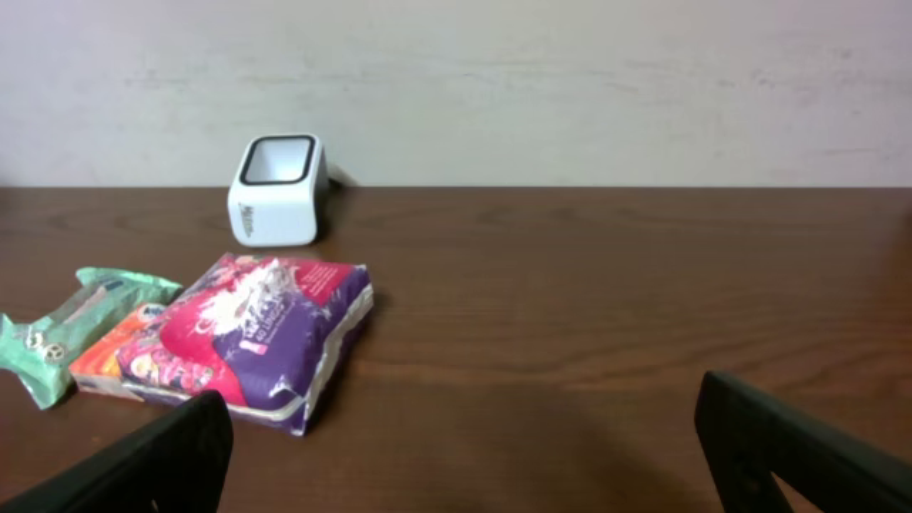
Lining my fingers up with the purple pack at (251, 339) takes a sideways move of 0.122 meters left.
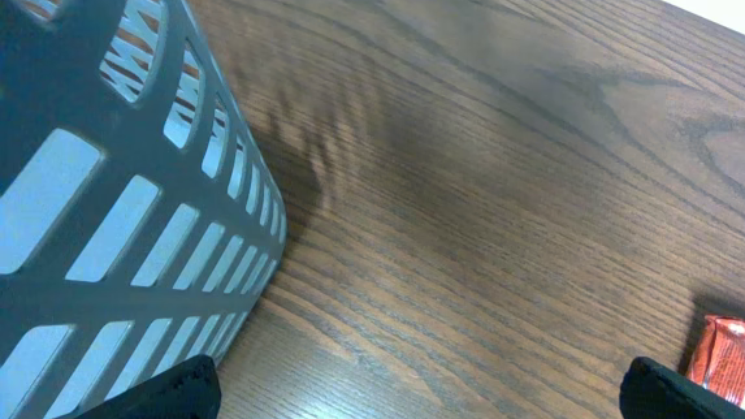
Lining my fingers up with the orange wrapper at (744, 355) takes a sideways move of 0.191 meters right.
